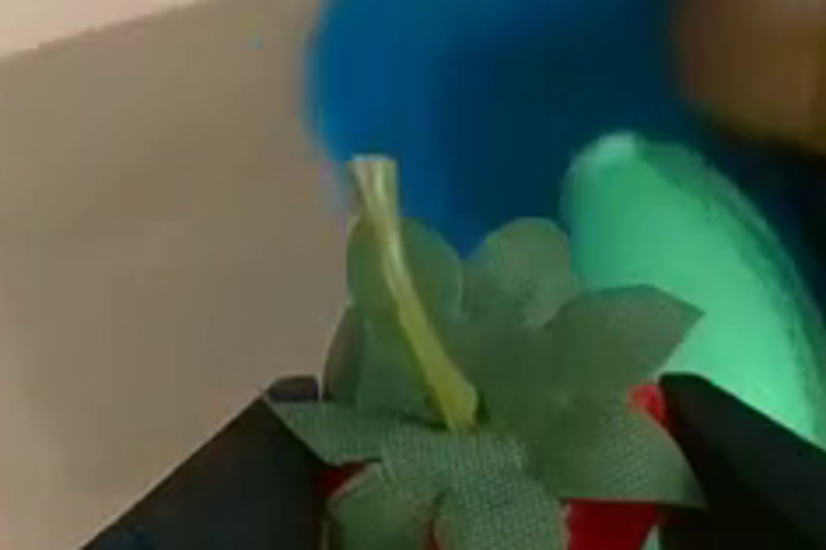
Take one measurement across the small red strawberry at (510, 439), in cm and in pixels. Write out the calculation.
Real size ≈ 3.2 cm
Endpoints: (326, 369), (676, 503)
Size in pixels = sqrt((676 - 326)^2 + (503 - 369)^2) = 375 px
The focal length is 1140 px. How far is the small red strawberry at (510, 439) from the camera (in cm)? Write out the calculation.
Depth = focal length * real size / size in pixels = 1140 * 3.2 / 375 = 9.7 cm
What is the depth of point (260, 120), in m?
0.261
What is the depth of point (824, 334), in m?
0.205
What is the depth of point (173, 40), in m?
0.268
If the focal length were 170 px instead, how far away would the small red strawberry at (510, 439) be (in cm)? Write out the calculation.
Depth = focal length * real size / size in pixels = 170 * 3.2 / 375 = 1.5 cm
